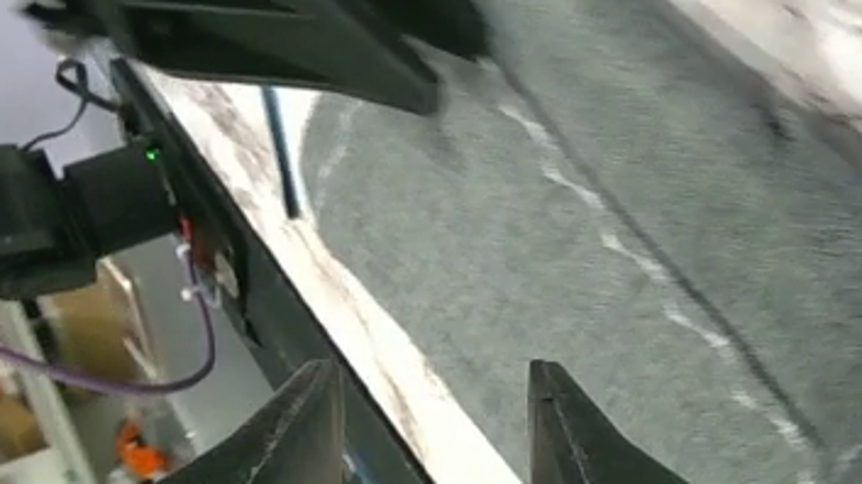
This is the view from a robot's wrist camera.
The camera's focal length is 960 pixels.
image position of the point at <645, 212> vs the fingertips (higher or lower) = higher
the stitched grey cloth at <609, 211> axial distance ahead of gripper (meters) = 0.07
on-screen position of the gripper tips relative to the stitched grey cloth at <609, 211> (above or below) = below
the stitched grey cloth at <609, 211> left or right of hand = right
